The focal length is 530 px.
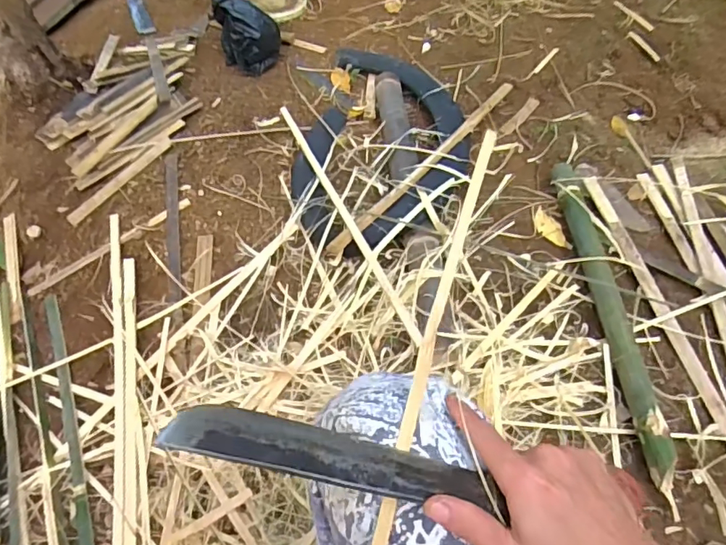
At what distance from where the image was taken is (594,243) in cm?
94.8

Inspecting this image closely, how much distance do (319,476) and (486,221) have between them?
77.7cm

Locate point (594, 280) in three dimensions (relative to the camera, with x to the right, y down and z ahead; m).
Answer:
(0.392, 0.014, 0.896)

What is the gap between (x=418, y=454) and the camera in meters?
0.367

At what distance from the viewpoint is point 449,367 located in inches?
31.95

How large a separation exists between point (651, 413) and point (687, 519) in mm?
144

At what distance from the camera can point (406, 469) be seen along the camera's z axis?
0.353m

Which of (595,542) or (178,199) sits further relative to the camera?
(178,199)

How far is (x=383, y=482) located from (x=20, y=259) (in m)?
0.957

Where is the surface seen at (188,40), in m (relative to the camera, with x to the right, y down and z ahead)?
(-0.451, -0.596, 1.363)

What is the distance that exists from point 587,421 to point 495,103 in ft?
2.415

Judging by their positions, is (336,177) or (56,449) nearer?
(56,449)

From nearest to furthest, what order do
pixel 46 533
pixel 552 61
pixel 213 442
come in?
pixel 213 442 → pixel 46 533 → pixel 552 61

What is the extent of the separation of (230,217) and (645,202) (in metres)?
0.807

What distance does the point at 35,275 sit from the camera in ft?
3.245

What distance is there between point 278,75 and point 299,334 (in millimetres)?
738

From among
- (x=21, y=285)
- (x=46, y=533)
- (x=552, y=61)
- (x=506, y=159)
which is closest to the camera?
(x=46, y=533)

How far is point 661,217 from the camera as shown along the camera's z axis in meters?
1.002

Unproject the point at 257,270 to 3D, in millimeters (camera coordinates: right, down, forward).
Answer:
(-192, -3, 965)

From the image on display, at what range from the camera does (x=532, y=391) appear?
0.816 metres

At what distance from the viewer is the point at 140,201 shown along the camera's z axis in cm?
103.9

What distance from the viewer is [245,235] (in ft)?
3.329

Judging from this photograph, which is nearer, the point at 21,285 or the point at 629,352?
the point at 629,352
